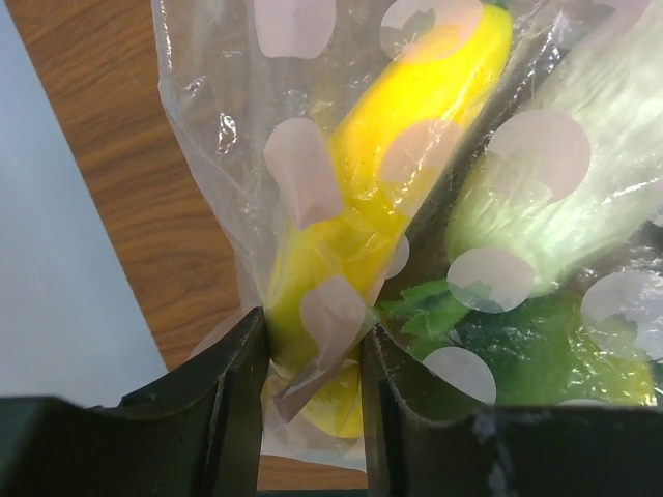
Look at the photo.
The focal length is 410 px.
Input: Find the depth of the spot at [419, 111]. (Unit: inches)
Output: 4.5
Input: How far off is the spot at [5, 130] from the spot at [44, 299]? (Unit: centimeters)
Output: 10.1
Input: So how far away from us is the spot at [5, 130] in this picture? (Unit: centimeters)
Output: 23.2
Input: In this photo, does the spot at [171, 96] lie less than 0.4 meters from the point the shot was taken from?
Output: yes
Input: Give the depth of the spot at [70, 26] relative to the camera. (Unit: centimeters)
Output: 20.1
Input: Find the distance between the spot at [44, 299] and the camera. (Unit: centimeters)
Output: 24.1
